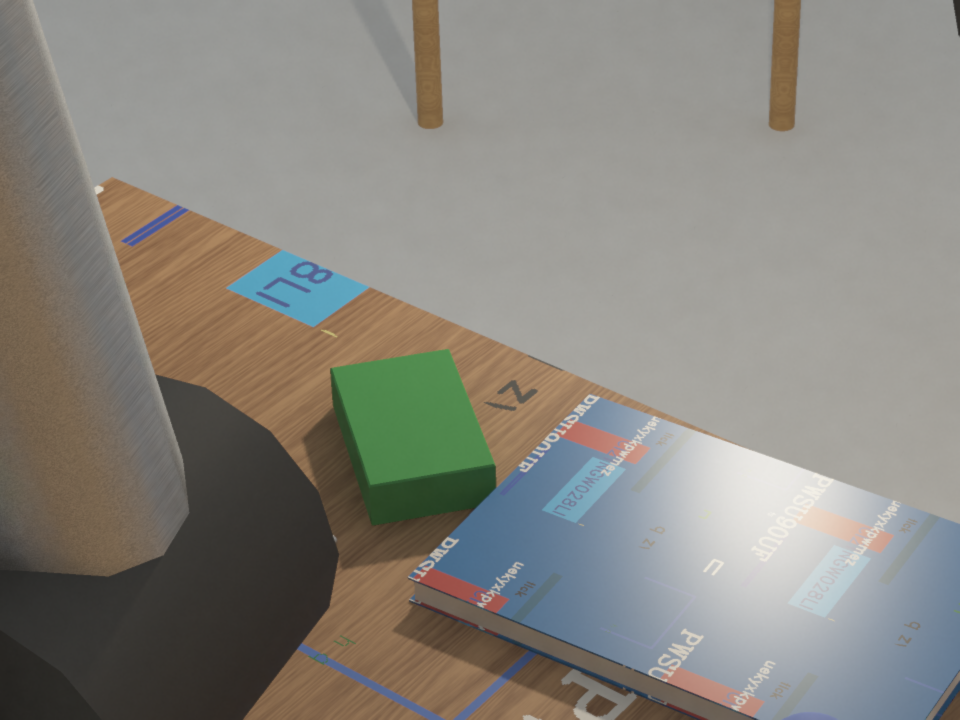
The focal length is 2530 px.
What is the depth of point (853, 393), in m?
2.33
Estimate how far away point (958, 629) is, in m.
1.00
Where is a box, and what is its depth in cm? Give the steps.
Location: (412, 436)
Endpoints: (349, 455), (474, 414)
Span in pixels = √((474 − 349)² + (455 − 414)²) = 132 px
Physical span ≈ 5.8 cm
Distance = focal length × physical span / span in pixels = 2530 × 5.8 / 132 = 111.2 cm
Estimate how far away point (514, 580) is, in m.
1.03
